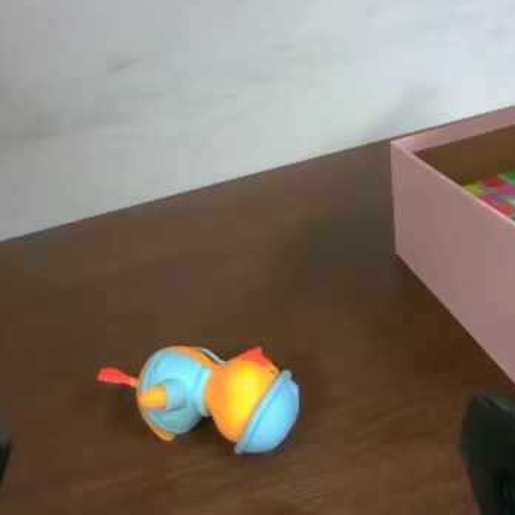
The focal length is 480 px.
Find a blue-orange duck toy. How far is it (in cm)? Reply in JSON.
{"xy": [193, 386], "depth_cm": 27.7}
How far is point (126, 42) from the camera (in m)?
0.539
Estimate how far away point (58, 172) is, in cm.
59.9
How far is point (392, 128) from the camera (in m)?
0.629
